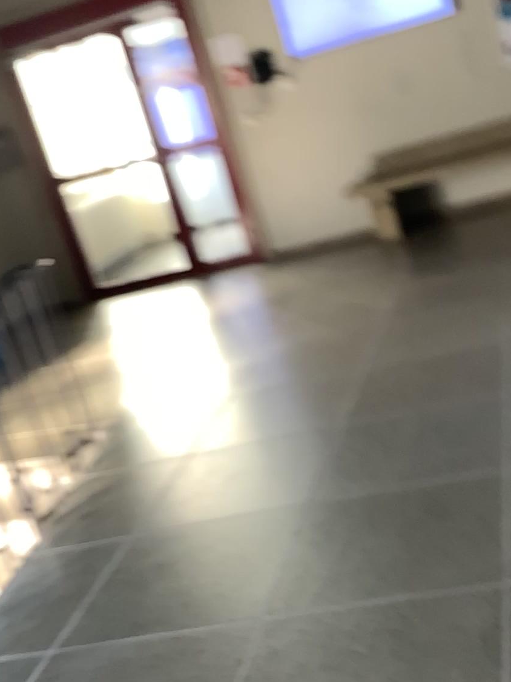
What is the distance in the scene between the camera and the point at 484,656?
229cm

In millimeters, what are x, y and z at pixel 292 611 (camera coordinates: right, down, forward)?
(106, 753, 2755)

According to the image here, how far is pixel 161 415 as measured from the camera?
4808 millimetres

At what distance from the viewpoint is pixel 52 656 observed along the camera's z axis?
9.69 ft

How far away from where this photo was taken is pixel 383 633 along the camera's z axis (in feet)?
8.22

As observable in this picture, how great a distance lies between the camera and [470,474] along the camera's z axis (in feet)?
10.5

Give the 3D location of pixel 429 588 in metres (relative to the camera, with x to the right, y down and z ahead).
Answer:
(0.47, 0.67, 2.64)

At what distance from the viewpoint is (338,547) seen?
119 inches

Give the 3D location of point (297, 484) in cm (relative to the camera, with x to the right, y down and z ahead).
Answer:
(15, 52, 359)

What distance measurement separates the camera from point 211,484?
3.85m

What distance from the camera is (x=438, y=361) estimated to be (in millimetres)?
4335

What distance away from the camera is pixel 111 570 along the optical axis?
11.2 feet
